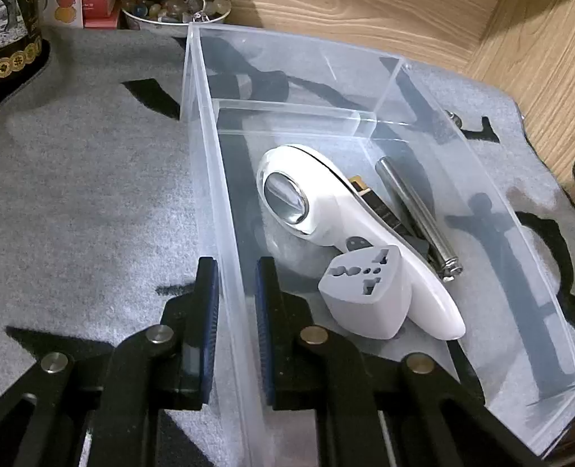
Between the spot at pixel (408, 163) and the spot at pixel (104, 232), the one more in the foreground is the spot at pixel (104, 232).
Between the spot at pixel (132, 182) and the spot at pixel (247, 100), the one more in the foreground is the spot at pixel (132, 182).
Between the spot at pixel (396, 23) and the spot at pixel (223, 435), the one more in the foreground is the spot at pixel (223, 435).
The spot at pixel (89, 224) is at a depth of 16.6 cm.
